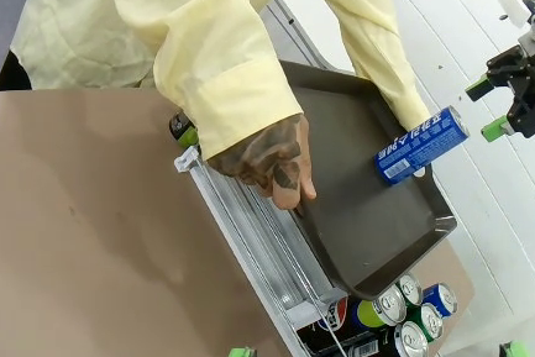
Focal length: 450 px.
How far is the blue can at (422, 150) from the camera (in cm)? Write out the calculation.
Physical size ≈ 5.0 cm
Edges: (410, 131), (430, 162)
Size in pixels = √((430 - 410)² + (162 - 131)²) = 37 px
Distance from the camera = focal length × physical size / size in pixels = 450 × 5.0 / 37 = 60.8 cm
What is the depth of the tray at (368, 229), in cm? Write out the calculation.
Physical size ≈ 26.1 cm
Edges: (296, 98), (409, 267)
Size in pixels = √((409 - 296)² + (267 - 98)²) = 203 px
Distance from the camera = focal length × physical size / size in pixels = 450 × 26.1 / 203 = 57.9 cm
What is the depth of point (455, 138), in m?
0.566
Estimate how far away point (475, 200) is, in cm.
194.6
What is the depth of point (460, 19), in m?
1.800
